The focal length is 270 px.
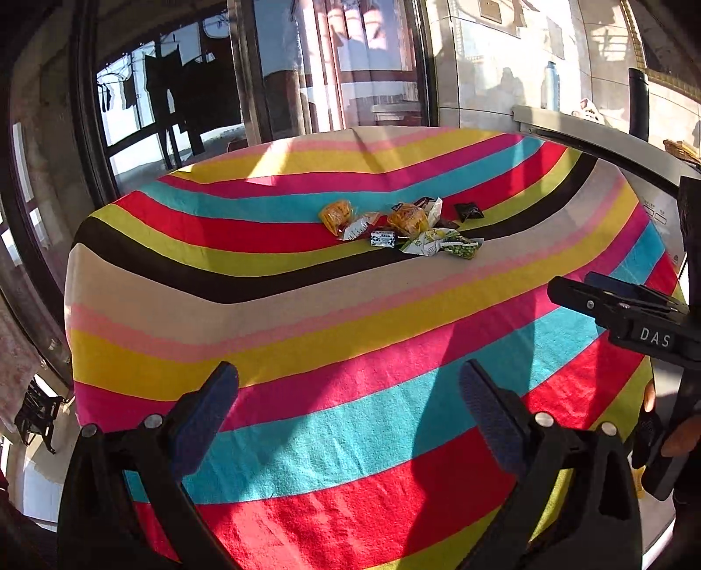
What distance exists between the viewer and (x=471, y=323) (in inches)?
10.13

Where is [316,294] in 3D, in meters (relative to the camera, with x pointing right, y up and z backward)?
(-0.039, -0.008, -0.324)

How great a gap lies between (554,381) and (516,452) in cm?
19.1

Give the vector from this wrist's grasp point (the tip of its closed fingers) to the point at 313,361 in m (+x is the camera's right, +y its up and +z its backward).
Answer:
(-0.033, -0.033, -0.113)

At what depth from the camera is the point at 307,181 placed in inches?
18.41

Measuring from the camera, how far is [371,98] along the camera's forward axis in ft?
2.508

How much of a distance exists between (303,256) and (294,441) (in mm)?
273

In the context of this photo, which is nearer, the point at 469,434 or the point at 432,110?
the point at 469,434

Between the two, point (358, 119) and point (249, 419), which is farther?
point (358, 119)

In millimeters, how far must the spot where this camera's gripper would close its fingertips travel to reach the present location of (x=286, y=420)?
109

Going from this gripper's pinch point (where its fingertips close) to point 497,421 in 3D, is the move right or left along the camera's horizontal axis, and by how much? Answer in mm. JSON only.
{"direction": "right", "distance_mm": 50}

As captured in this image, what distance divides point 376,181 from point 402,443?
47.5cm

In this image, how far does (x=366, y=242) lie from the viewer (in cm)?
41.4

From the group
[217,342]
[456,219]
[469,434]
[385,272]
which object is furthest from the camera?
[456,219]

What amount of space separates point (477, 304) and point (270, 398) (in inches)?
9.25

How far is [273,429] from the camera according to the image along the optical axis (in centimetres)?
18.9

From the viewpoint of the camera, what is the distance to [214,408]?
0.084 metres

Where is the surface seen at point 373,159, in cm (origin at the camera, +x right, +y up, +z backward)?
(5.0, 26.0, -50.1)

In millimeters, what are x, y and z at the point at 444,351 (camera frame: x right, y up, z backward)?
(89, -59, -235)

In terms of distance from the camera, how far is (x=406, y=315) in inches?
10.97

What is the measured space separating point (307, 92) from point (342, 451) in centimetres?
93.8

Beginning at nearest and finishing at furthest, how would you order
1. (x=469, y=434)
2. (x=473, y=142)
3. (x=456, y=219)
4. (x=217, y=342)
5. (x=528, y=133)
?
(x=469, y=434) < (x=217, y=342) < (x=456, y=219) < (x=473, y=142) < (x=528, y=133)

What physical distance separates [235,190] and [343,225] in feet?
0.674

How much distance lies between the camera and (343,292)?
32.3cm

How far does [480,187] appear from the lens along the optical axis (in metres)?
0.494

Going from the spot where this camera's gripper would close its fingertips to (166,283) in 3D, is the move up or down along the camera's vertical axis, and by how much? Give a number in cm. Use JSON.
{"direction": "up", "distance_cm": 4.0}

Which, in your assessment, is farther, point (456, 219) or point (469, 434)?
point (456, 219)
